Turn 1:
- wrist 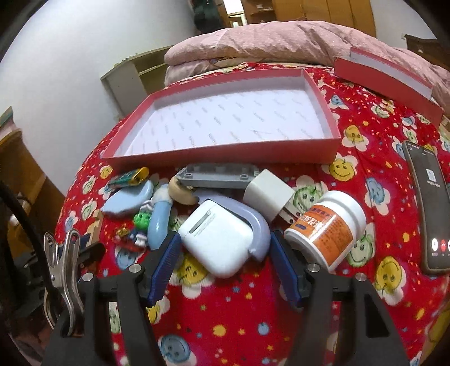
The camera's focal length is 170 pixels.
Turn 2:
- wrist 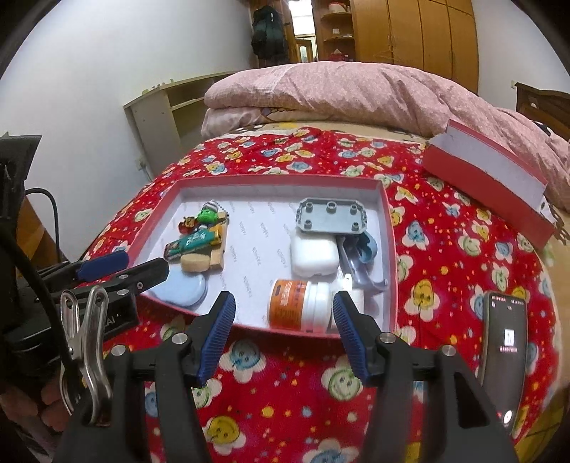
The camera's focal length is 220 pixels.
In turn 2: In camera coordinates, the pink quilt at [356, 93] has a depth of 54.2 centimetres.
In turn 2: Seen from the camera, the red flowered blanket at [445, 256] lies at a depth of 19.1 centimetres.
